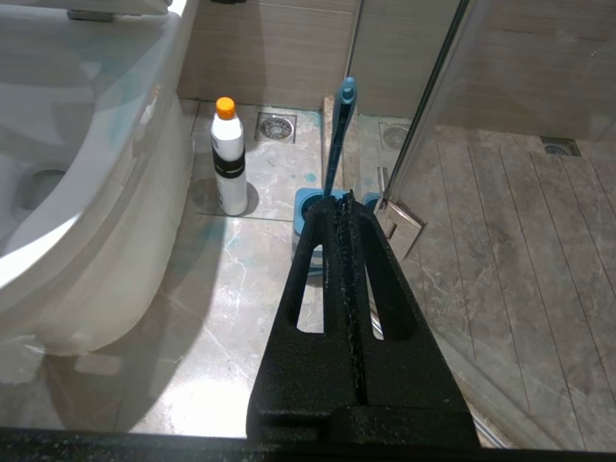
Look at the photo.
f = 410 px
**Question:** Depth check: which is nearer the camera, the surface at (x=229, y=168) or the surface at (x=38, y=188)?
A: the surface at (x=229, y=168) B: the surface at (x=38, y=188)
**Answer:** B: the surface at (x=38, y=188)

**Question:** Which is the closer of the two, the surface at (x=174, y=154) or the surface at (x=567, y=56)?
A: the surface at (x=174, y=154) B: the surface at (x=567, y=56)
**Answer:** B: the surface at (x=567, y=56)

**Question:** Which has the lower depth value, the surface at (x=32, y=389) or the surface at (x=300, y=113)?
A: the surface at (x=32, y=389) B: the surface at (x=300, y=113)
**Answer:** A: the surface at (x=32, y=389)

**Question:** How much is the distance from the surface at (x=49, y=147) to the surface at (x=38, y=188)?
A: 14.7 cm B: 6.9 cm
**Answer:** B: 6.9 cm

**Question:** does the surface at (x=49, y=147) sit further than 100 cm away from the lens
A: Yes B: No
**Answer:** B: No

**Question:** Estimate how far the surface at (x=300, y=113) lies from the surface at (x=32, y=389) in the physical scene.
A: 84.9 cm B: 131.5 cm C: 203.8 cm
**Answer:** A: 84.9 cm

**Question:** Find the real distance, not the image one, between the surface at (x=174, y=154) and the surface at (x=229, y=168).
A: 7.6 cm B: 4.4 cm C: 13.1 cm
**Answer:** C: 13.1 cm

